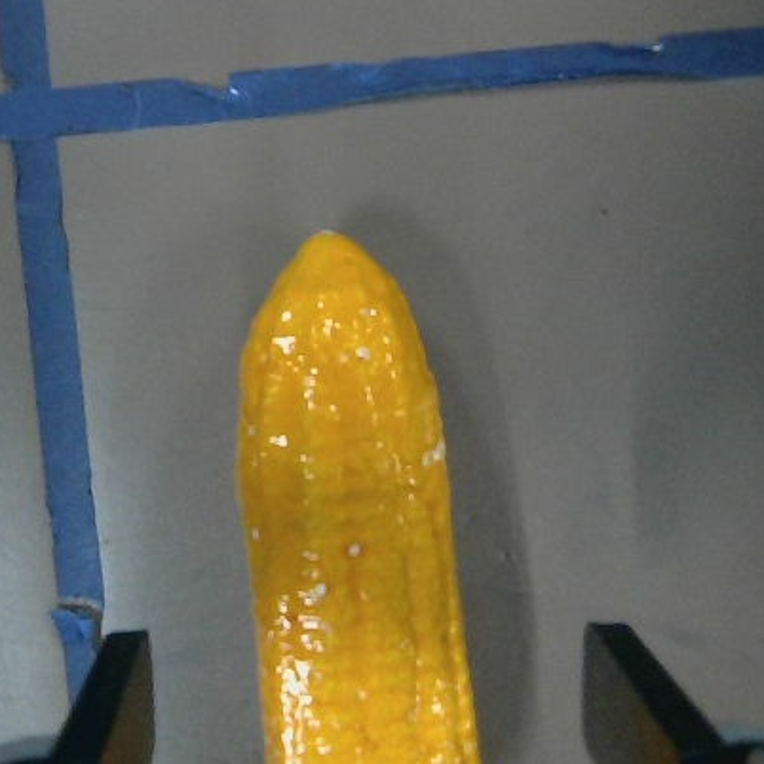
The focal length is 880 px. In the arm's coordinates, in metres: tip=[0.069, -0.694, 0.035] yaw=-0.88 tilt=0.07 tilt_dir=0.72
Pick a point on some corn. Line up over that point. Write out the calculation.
Corn: pixel (352, 515)
Spot straight below the gripper: (365, 668)
Gap right in the picture ~ -0.002 m
Gap up in the picture ~ 0.029 m
Picture right, in the arm's axes = (cos(yaw), sin(yaw)) = (cos(-0.88), sin(-0.88)) = (0.637, -0.771)
Picture up, in the arm's axes = (-sin(yaw), cos(yaw)) = (0.771, 0.637)
Move = gap right * picture right + gap up * picture up = -0.002 * (0.637, -0.771) + 0.029 * (0.771, 0.637) = (0.021, 0.020) m
New position = tip + move = (0.069, -0.694) + (0.021, 0.020) = (0.090, -0.674) m
Length of the move = sqrt(0.021**2 + 0.020**2) = 0.029 m
Lined up before moving (within 0.02 m)? 0.029 >= 0.02, so no
